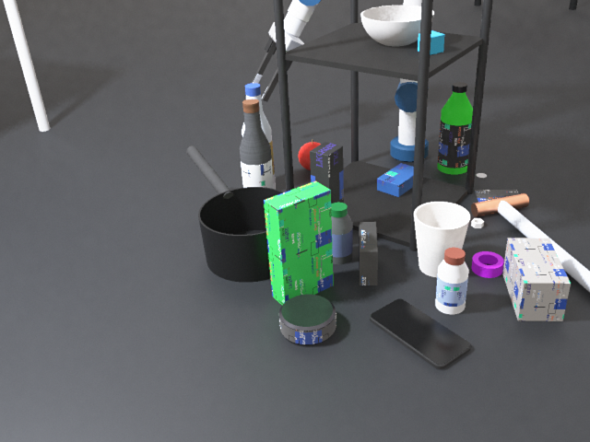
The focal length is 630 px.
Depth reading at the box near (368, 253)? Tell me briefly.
101.4 cm or so.

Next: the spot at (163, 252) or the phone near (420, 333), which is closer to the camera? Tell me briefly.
The phone near (420, 333) is closer.

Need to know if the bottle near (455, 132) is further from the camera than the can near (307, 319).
Yep

